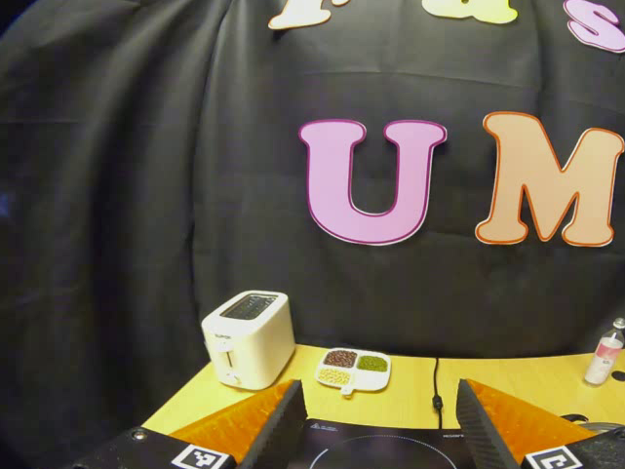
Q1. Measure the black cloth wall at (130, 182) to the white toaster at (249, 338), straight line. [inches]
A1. 18.7 in.

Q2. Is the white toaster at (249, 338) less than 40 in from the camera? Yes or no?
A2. Yes.

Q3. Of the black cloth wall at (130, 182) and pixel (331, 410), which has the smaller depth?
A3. Pixel (331, 410).

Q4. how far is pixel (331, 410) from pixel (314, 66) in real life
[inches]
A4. 32.2 in.

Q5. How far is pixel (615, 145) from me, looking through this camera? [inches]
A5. 16.2 in.

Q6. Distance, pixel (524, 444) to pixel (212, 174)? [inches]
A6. 31.3 in.

